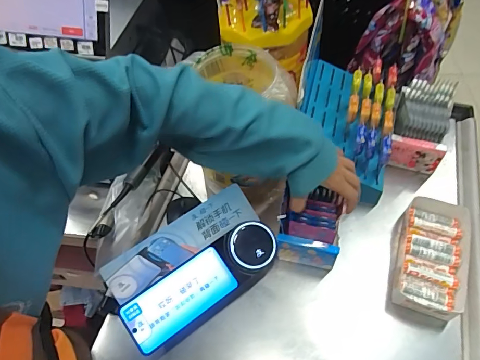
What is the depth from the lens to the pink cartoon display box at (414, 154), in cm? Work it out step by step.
Opposite edges: (391, 143), (445, 154)
Actual span across the view ≈ 9.8 cm
Span in the image = √((445 − 391)² + (154 − 143)²) = 55 px
Focal length ≈ 370 px
Distance from the camera = focal length × actual span / span in the image = 370 × 9.8 / 55 = 65.9 cm
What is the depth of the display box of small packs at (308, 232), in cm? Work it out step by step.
Opposite edges: (319, 186), (319, 268)
Actual span across the view ≈ 12.3 cm
Span in the image = 268 − 186 = 82 px
Distance from the camera = focal length × actual span / span in the image = 370 × 12.3 / 82 = 55.5 cm
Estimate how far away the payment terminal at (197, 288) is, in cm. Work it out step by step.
Opposite edges: (132, 338), (275, 237)
Actual span across the view ≈ 25.1 cm
Span in the image = √((275 − 132)² + (338 − 237)²) = 175 px
Distance from the camera = focal length × actual span / span in the image = 370 × 25.1 / 175 = 53.1 cm
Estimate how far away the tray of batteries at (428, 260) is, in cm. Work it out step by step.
Opposite edges: (434, 199), (424, 314)
Actual span across the view ≈ 17.9 cm
Span in the image = √((434 − 424)² + (314 − 199)²) = 115 px
Distance from the camera = focal length × actual span / span in the image = 370 × 17.9 / 115 = 57.6 cm
